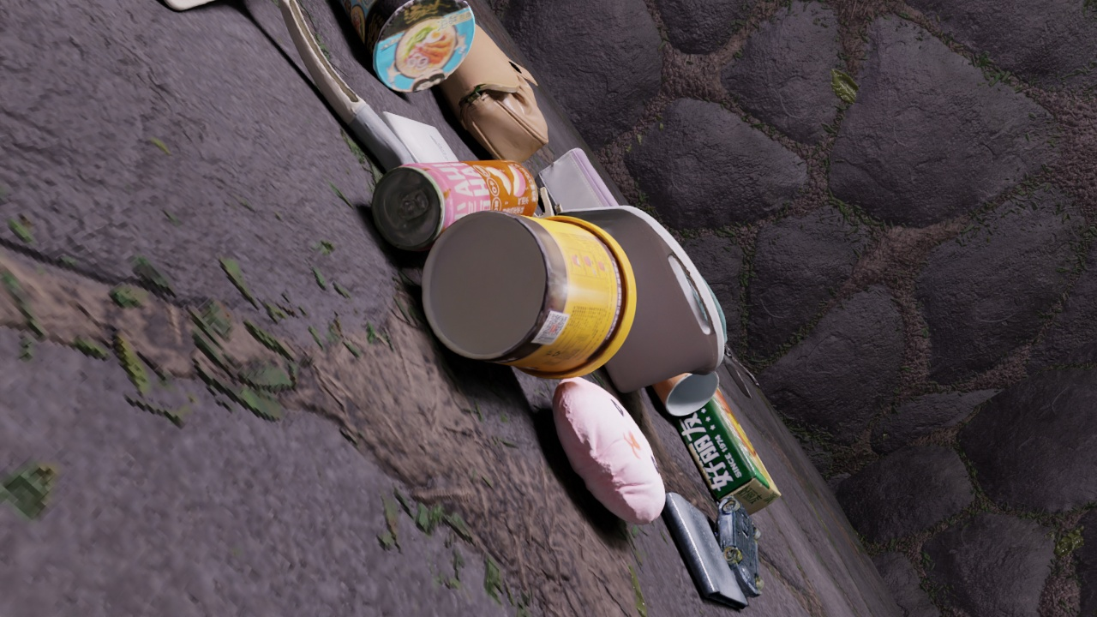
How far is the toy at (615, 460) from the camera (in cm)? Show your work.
Edges: (561, 380), (654, 520)
True span ≈ 13.0 cm
Span in the image = √((654 − 561)² + (520 − 380)²) = 168 px
Focal length ≈ 790 px
Depth = focal length × true span ÷ span in the image = 790 × 13.0 ÷ 168 = 61.1 cm
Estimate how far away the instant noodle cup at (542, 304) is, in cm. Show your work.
Edges: (421, 295), (637, 295)
True span ≈ 14.5 cm
Span in the image = 637 − 421 = 216 px
Depth = focal length × true span ÷ span in the image = 790 × 14.5 ÷ 216 = 53.0 cm
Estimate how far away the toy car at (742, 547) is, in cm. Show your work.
Edges: (722, 500), (760, 593)
True span ≈ 10.8 cm
Span in the image = √((760 − 722)² + (593 − 500)²) = 100 px
Depth = focal length × true span ÷ span in the image = 790 × 10.8 ÷ 100 = 85.3 cm
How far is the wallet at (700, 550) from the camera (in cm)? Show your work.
Edges: (672, 492), (728, 606)
True span ≈ 11.9 cm
Span in the image = √((728 − 672)² + (606 − 492)²) = 127 px
Depth = focal length × true span ÷ span in the image = 790 × 11.9 ÷ 127 = 74.0 cm
